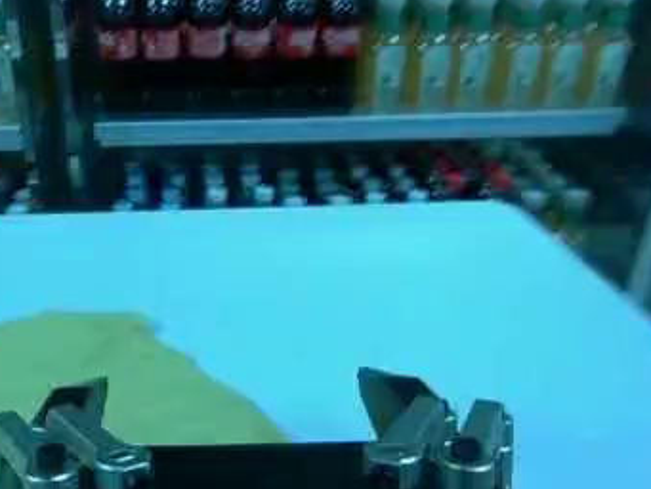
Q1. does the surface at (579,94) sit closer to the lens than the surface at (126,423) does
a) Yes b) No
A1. b

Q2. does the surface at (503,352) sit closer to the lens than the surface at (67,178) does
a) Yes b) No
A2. a

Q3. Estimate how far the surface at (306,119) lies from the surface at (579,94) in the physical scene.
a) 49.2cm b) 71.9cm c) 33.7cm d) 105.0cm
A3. a

